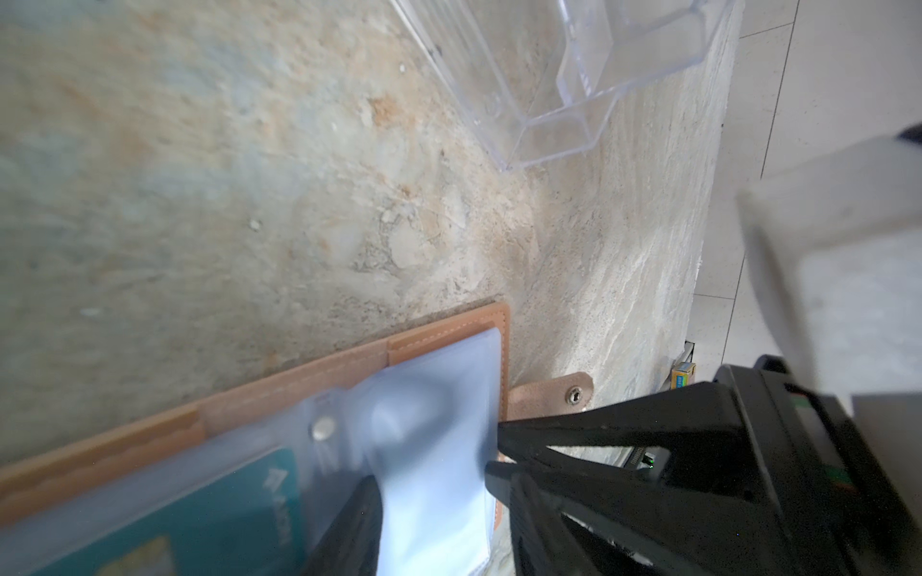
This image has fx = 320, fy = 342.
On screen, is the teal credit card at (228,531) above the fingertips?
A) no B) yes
A)

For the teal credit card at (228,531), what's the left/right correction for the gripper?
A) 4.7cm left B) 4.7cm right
A)

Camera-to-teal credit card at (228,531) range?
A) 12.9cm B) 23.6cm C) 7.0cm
C)

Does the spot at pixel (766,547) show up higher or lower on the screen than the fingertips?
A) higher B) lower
B)

